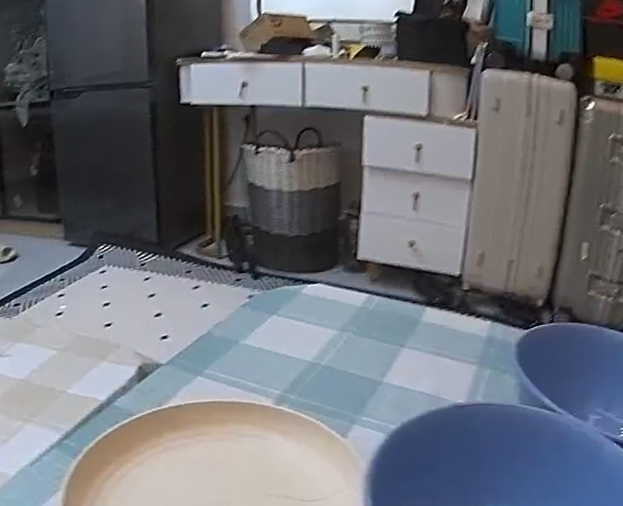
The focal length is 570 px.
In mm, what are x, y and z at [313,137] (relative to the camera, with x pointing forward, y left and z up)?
(2201, -17, 459)

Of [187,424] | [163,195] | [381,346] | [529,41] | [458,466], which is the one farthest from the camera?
[163,195]

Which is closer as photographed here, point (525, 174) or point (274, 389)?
point (274, 389)

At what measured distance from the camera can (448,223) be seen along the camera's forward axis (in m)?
1.791

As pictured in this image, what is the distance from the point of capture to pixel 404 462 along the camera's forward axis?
28.4 centimetres

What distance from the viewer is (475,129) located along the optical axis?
1.658 meters

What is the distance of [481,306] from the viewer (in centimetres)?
178.1

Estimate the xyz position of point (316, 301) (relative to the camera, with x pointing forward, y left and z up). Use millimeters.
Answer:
(628, -6, -54)

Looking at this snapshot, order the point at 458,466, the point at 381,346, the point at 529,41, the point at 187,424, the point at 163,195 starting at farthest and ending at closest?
the point at 163,195 → the point at 529,41 → the point at 381,346 → the point at 187,424 → the point at 458,466

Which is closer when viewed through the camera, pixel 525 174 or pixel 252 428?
pixel 252 428

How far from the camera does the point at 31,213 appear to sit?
8.009 ft

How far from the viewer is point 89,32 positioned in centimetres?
192.7

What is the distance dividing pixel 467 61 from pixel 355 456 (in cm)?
160.9

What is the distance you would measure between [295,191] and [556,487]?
65.92 inches

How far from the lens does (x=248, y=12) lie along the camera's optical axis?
7.379ft

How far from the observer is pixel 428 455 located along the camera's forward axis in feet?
0.978

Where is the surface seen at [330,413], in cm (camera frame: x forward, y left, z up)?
(44.8, -1.7, -13.1)

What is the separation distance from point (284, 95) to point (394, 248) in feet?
2.039

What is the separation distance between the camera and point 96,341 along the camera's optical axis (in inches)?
26.90

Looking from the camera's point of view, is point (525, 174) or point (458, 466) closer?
point (458, 466)

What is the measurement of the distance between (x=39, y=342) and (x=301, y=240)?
1372 millimetres

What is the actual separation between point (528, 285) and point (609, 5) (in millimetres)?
980

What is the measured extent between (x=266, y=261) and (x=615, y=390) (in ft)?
5.513
